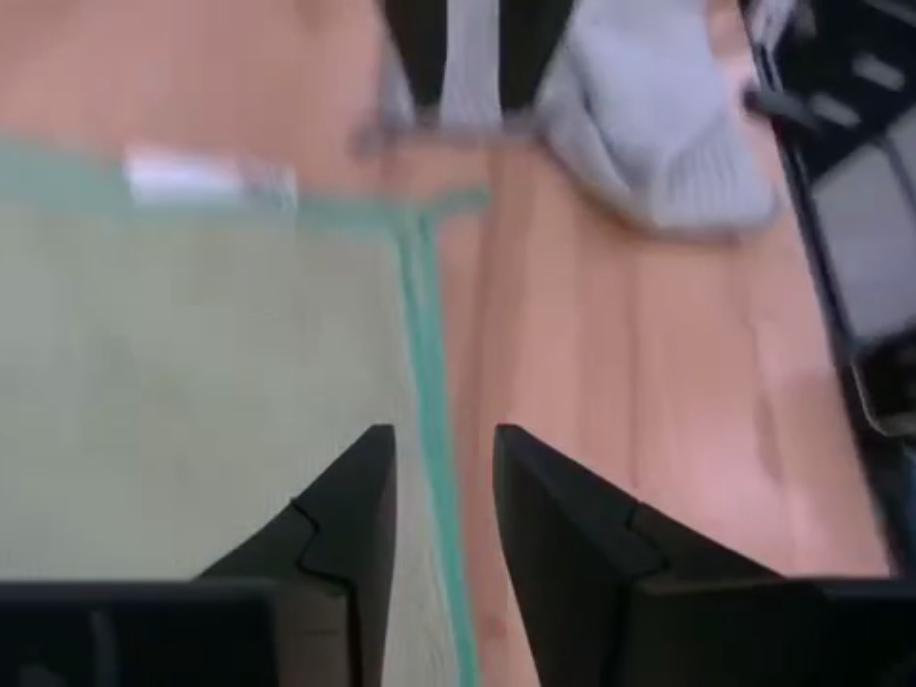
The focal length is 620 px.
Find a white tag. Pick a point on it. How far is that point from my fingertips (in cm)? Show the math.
Where the fingertips would meet: at (448, 457), depth ≈ 11.0 cm
White tag: at (176, 178), depth ≈ 23.1 cm
Forward = object depth - fingertip depth = 23.1 - 11.0 = 12.1 cm
Right of the fingertips ≈ -9.0 cm
Down from the fingertips ≈ -8.3 cm
Total distance = sqrt(forward^2 + right^2 + down^2) = sqrt(12.1^2 + (-9.0)^2 + (-8.3)^2) = 17.2 cm
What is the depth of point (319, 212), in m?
0.242
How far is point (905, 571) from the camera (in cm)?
23.5
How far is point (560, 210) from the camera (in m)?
0.285
